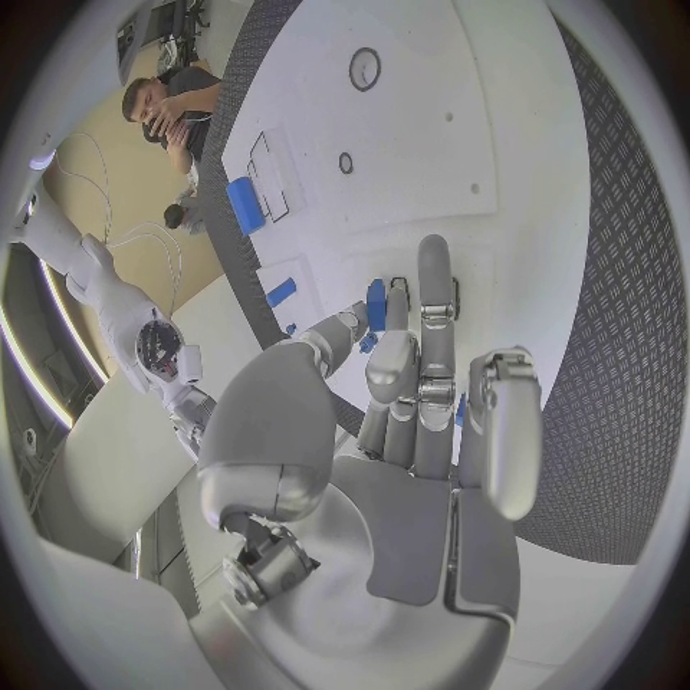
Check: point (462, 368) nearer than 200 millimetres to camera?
yes
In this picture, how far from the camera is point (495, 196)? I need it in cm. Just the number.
6.6
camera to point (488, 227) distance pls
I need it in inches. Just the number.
3.2
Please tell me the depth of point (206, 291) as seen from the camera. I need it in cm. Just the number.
115.1
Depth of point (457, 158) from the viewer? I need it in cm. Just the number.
6.9
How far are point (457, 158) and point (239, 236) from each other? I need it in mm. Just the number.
375
